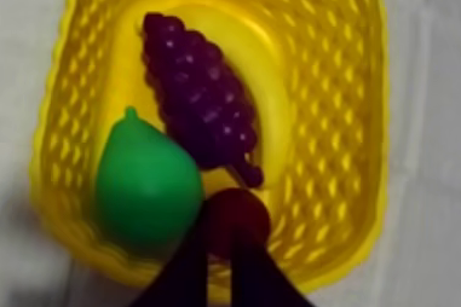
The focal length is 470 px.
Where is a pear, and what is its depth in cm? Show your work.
Pixel: (150, 195)
Edges: (104, 232), (177, 145)
Apparent size = sqrt((177 - 104)^2 + (232 - 145)^2) = 114 px
Real size: about 6.4 cm
Distance = focal length * real size / apparent size = 470 * 6.4 / 114 = 26.4 cm
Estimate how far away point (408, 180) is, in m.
0.360
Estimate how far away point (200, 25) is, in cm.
32.5
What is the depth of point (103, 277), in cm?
28.0
